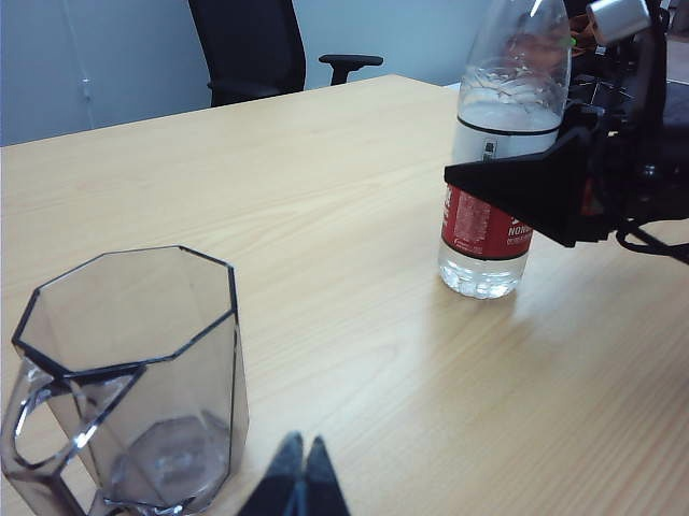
**Question:** To get my fingers lined up with the bottle, which way and how far do I move sideways, in cm?
**Answer:** 10.1 cm right.

**Question:** Tell me the along-axis distance from the gripper's tips to the bottle. Use cm.
**Answer:** 23.6 cm.

